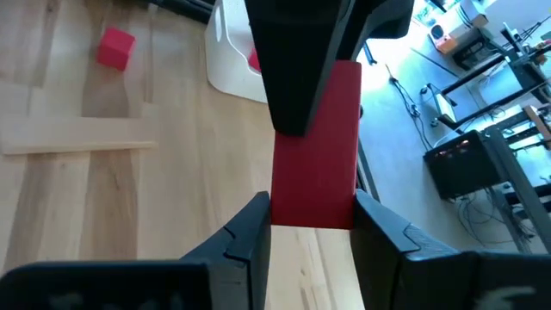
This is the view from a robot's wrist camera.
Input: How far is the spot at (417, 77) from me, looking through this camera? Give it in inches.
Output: Roughly 145.6 inches from the viewpoint.
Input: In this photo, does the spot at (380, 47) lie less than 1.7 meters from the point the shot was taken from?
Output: Nope
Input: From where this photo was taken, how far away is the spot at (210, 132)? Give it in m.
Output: Looks like 0.362 meters.
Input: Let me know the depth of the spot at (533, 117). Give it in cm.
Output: About 235.5 centimeters.
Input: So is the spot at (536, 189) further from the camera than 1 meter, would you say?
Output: Yep
